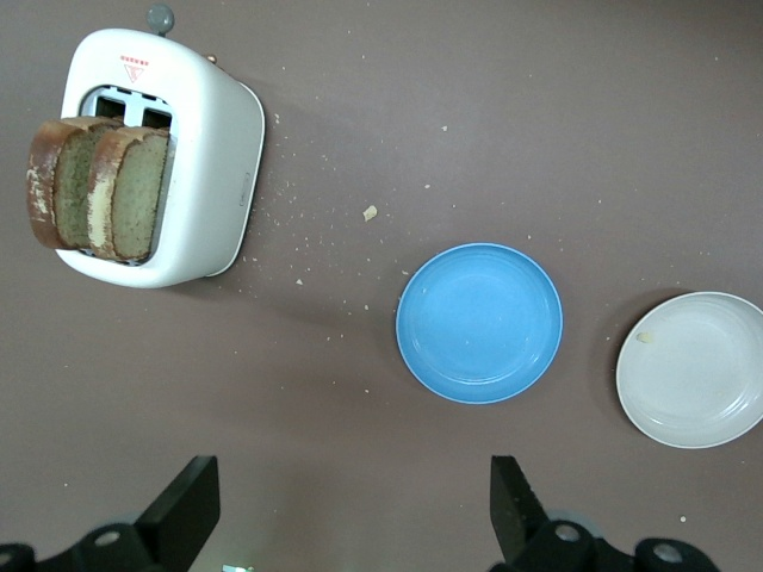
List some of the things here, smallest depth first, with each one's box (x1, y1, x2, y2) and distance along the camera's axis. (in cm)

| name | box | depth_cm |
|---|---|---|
| bread slice | [26, 117, 123, 249] | 33.3 |
| bread slice | [88, 128, 168, 261] | 34.7 |
| white toaster | [57, 29, 265, 288] | 41.2 |
| white plate | [616, 292, 763, 448] | 55.8 |
| blue plate | [396, 243, 563, 404] | 57.1 |

